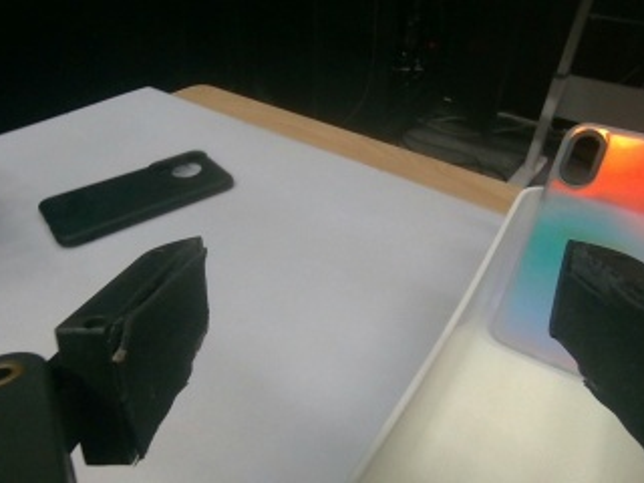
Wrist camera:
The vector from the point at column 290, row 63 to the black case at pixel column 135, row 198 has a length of 136 centimeters.
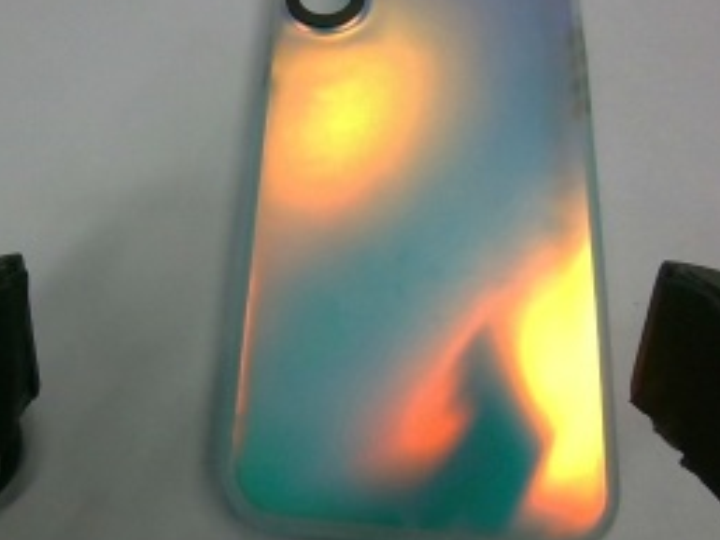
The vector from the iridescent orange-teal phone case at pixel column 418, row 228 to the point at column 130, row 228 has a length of 7 centimeters.
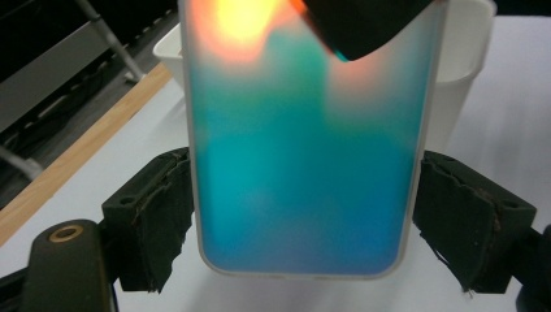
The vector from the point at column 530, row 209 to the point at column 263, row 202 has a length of 6 centimeters.
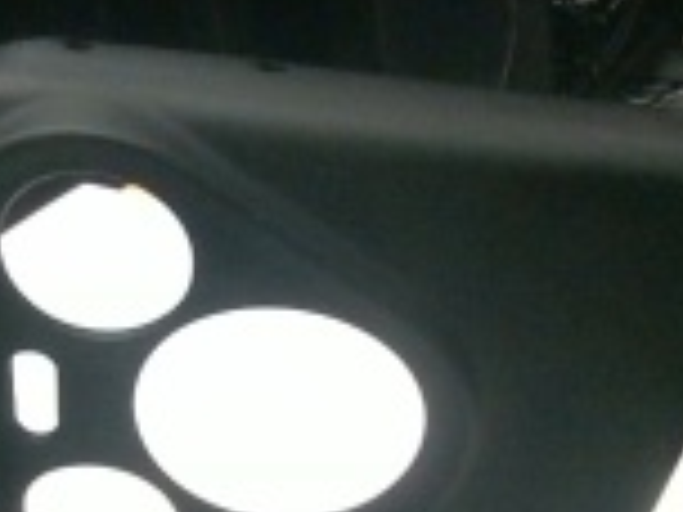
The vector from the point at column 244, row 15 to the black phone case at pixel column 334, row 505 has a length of 162 centimeters.
